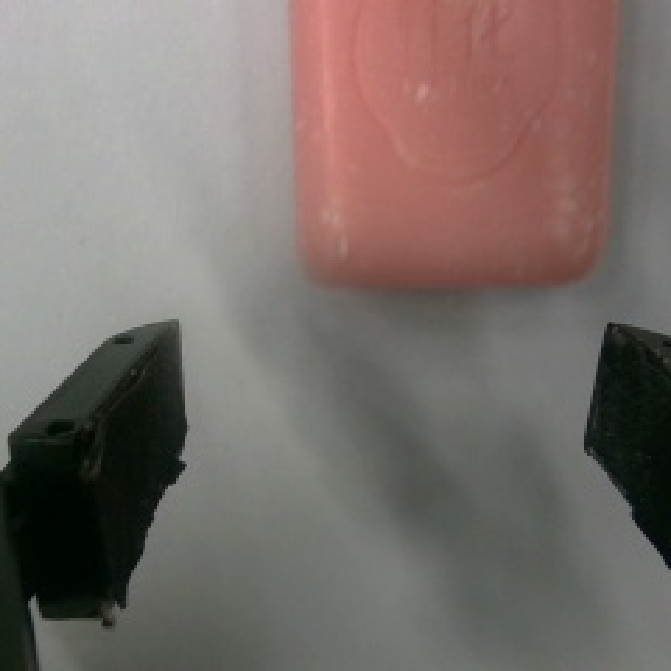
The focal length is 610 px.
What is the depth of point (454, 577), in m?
0.14
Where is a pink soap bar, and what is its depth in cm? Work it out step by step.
Pixel: (451, 90)
Opposite edges: (297, 143), (608, 143)
Size in pixels = 608 - 297 = 311 px
True size ≈ 4.9 cm
Distance from the camera = focal length * true size / size in pixels = 610 * 4.9 / 311 = 9.6 cm
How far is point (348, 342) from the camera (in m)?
0.13
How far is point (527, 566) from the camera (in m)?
0.14
